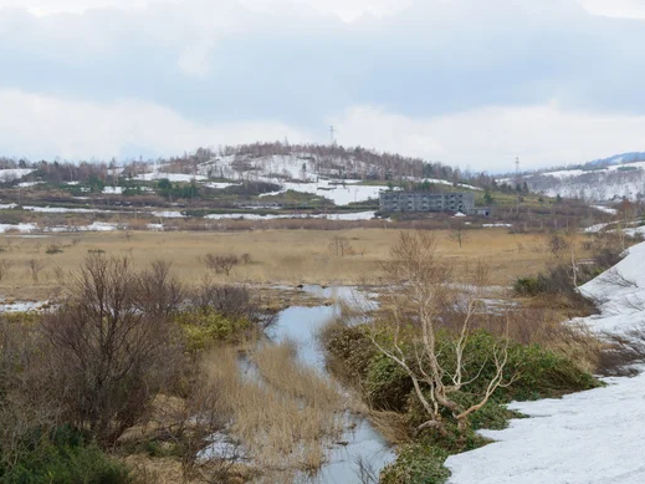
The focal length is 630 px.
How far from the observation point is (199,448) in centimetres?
987

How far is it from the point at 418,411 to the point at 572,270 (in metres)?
21.0

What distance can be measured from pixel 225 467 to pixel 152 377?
184cm

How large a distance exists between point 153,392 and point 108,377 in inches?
41.5

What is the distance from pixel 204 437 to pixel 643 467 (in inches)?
256

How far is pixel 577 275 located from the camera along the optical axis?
28.9 meters

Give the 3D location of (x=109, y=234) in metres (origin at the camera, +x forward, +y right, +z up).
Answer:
(66.76, -22.37, 0.78)

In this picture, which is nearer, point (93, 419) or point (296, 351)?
point (93, 419)

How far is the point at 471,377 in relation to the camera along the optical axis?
40.8 feet

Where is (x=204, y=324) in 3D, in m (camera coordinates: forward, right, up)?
(18.75, -3.50, -2.43)

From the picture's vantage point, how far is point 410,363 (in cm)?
1295

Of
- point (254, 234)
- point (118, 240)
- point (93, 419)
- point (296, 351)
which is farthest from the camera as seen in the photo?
point (254, 234)

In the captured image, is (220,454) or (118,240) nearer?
(220,454)

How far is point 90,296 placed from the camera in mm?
9594

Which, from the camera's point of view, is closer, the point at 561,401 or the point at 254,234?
the point at 561,401

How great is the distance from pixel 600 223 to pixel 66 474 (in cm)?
7466

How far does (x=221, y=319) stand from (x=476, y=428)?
1104cm

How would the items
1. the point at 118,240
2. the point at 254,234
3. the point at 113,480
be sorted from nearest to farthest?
the point at 113,480
the point at 118,240
the point at 254,234

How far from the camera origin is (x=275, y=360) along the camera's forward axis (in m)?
16.1

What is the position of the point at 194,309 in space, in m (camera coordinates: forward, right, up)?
(20.54, -4.15, -2.18)

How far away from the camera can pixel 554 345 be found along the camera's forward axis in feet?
51.7

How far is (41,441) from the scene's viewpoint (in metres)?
8.13

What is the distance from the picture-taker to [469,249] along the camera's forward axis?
49.2 m
